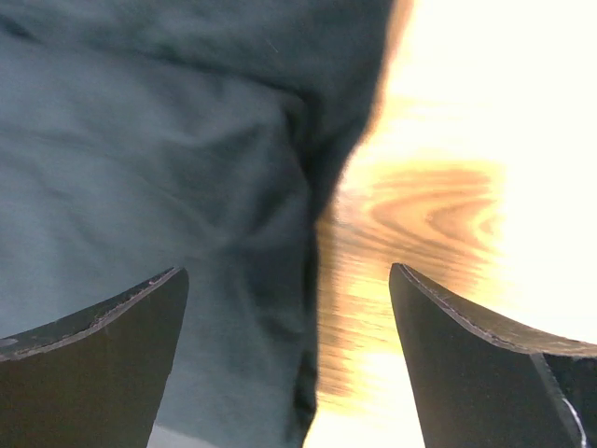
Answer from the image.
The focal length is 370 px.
The spot at pixel 503,39 has a depth from the camera of 4.2 inches.
The depth of the spot at pixel 110,220 is 7.1 inches.
The nearer to the camera, of the spot at pixel 108,165 and the spot at pixel 426,245, is the spot at pixel 426,245.
Seen from the camera, the spot at pixel 510,339 lies at a depth of 2.9 inches.
The distance from the camera to the spot at pixel 311,328 is 7.0 inches.
